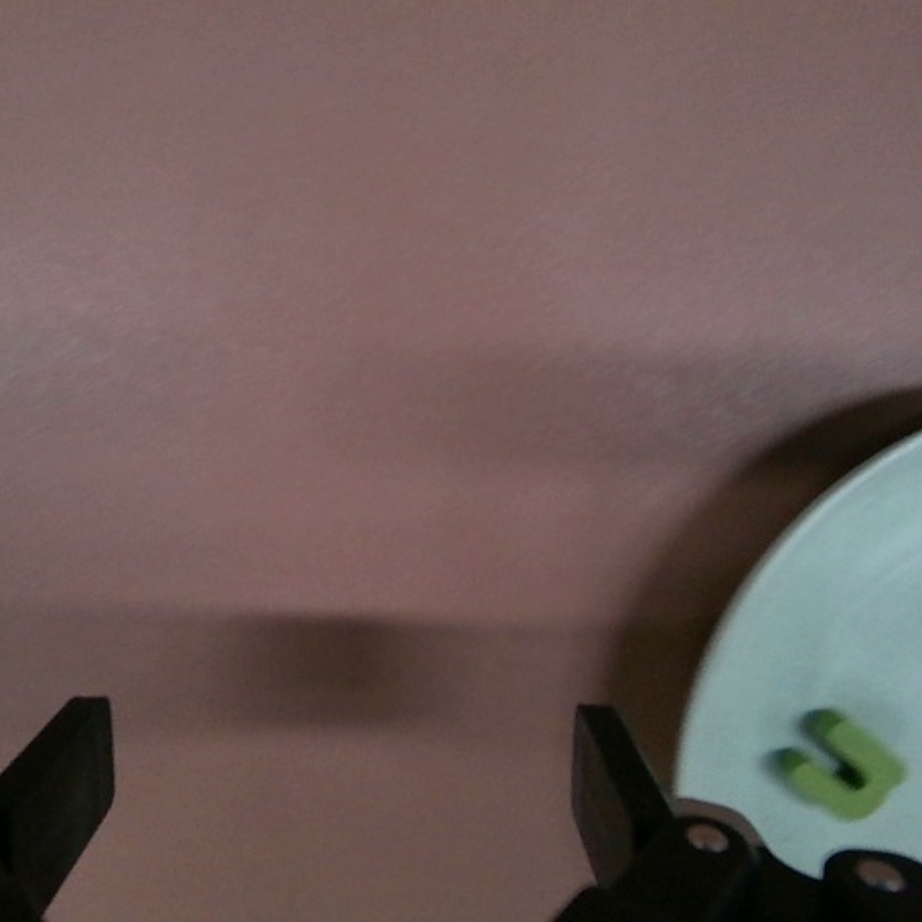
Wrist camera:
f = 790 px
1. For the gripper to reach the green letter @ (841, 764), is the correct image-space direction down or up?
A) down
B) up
A
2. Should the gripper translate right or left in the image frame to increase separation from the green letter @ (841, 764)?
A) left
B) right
A
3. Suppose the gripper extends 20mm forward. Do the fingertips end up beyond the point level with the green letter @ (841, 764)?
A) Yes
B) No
B
